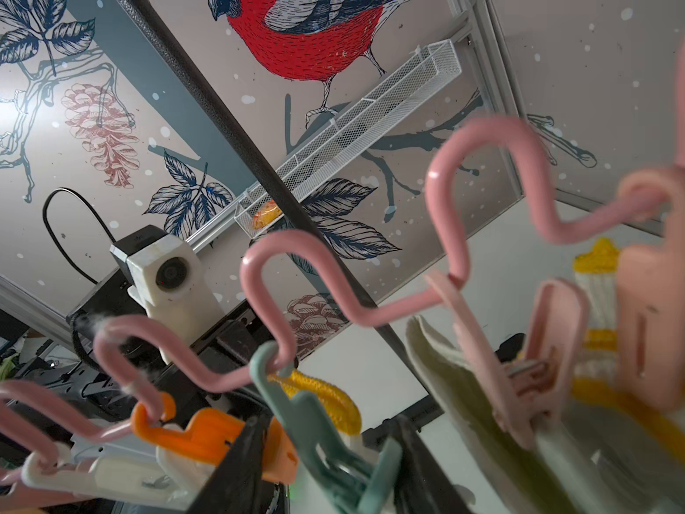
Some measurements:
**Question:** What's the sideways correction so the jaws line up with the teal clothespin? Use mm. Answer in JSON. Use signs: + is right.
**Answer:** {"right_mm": 8}

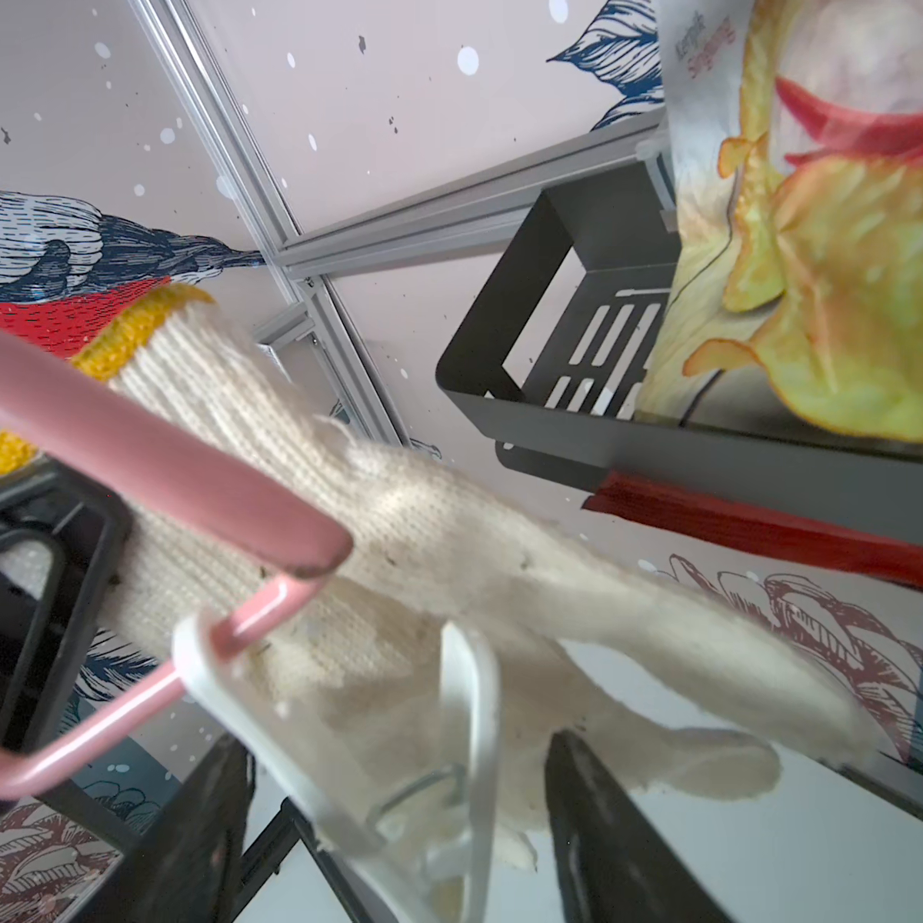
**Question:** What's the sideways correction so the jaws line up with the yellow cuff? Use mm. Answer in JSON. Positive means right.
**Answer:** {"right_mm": -47}

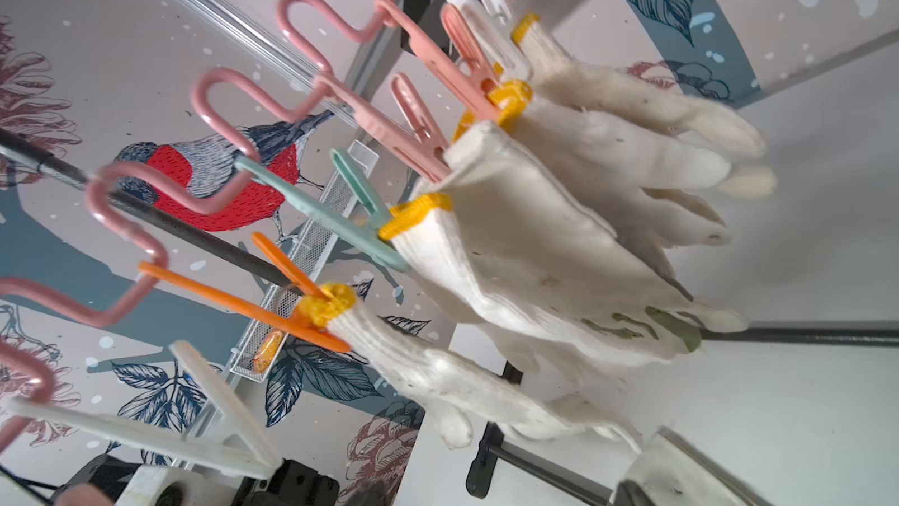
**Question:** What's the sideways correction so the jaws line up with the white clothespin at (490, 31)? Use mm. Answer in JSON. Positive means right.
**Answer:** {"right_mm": -4}

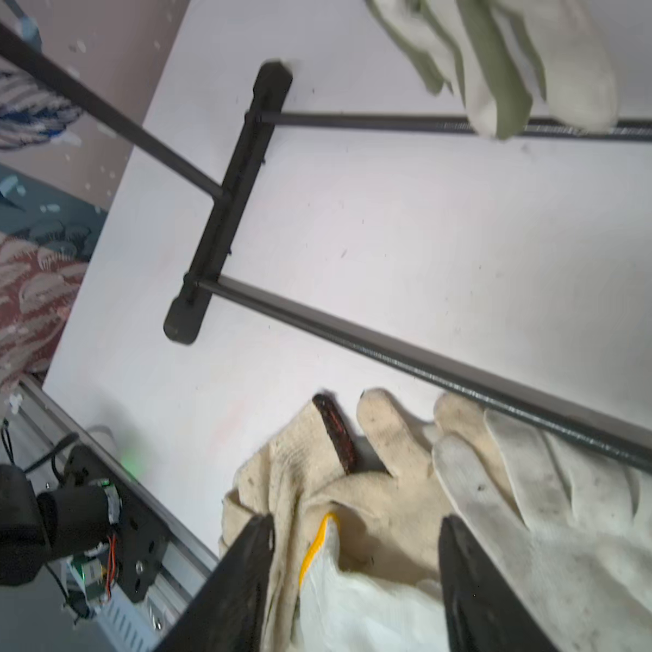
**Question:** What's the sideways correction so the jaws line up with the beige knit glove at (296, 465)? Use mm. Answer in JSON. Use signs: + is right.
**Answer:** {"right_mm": -45}

